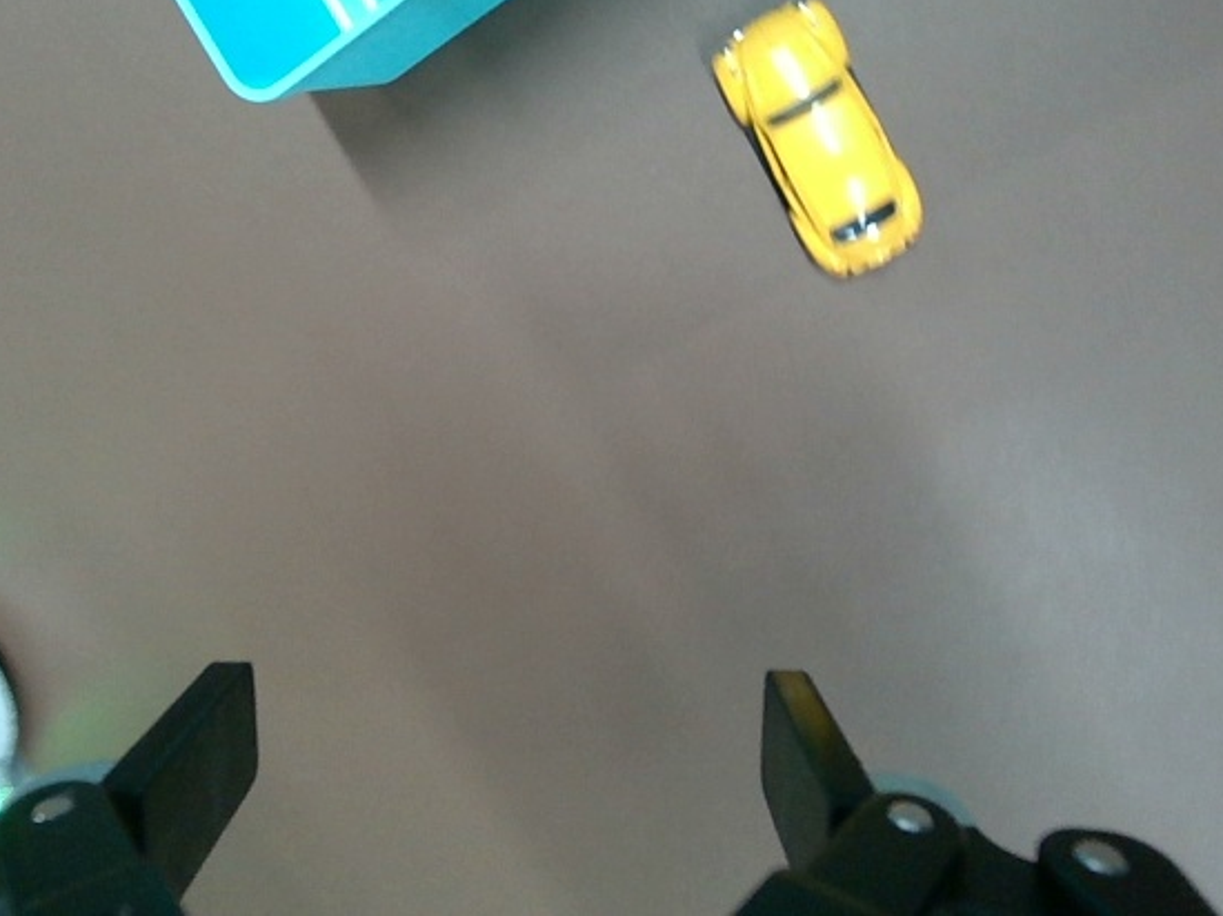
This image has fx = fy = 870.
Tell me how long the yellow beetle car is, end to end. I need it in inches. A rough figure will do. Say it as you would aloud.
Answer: four inches
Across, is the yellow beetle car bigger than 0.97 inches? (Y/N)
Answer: Y
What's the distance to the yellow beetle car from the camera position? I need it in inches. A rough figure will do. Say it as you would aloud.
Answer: twelve inches
